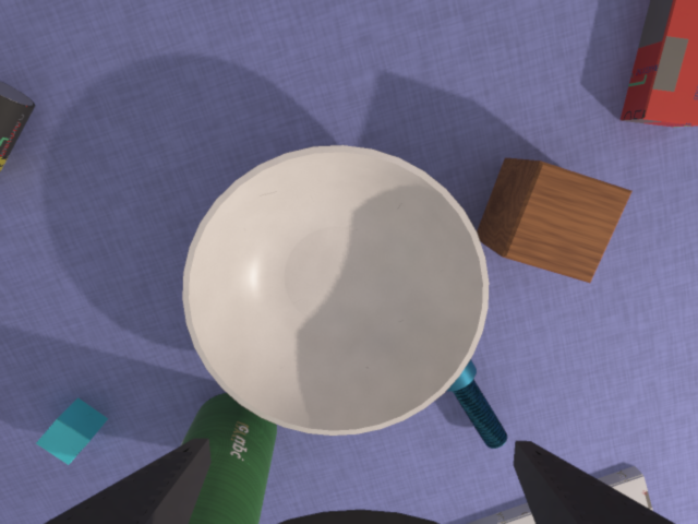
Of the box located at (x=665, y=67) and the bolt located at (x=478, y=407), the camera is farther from the bolt.
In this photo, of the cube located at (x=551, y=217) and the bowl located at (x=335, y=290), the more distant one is the bowl.
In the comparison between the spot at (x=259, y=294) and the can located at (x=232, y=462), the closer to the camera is the can located at (x=232, y=462).
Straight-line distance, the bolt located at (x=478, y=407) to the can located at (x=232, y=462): 146 mm.
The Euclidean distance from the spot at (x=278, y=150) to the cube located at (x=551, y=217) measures 146 mm.
